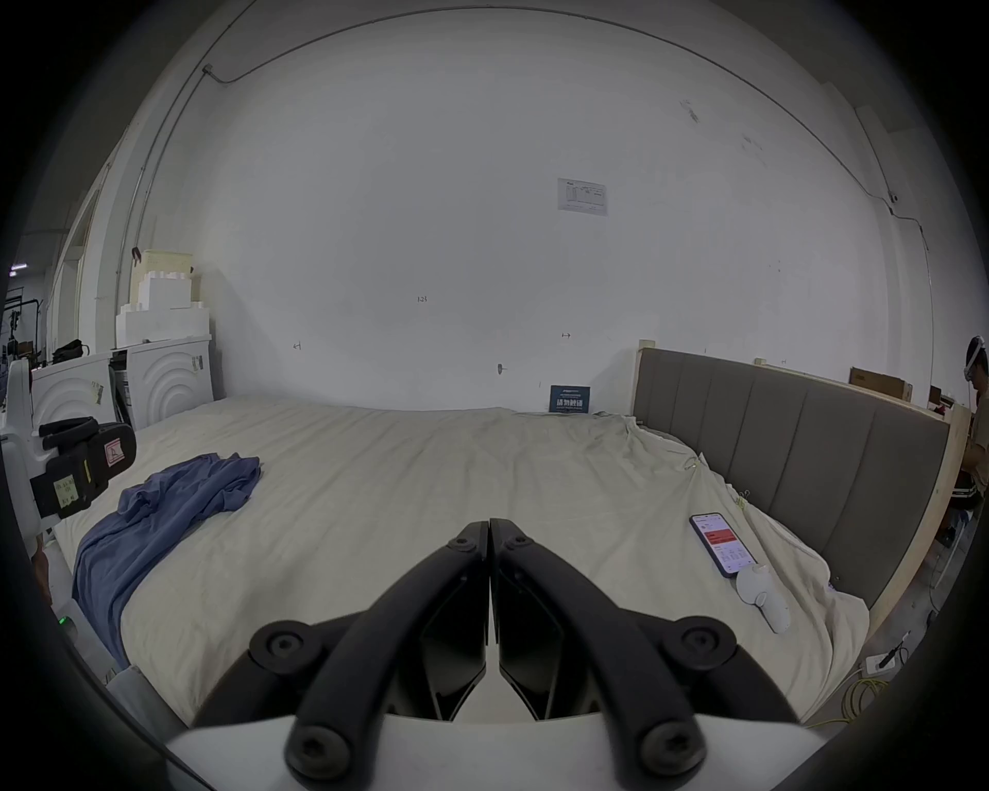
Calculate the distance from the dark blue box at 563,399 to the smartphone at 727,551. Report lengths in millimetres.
941 mm
